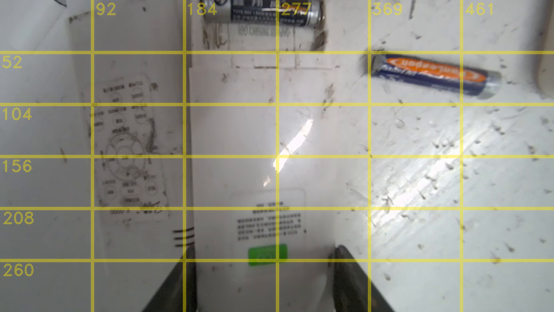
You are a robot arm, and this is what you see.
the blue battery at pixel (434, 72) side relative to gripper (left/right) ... right
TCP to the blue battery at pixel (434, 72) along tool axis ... 0.021 m
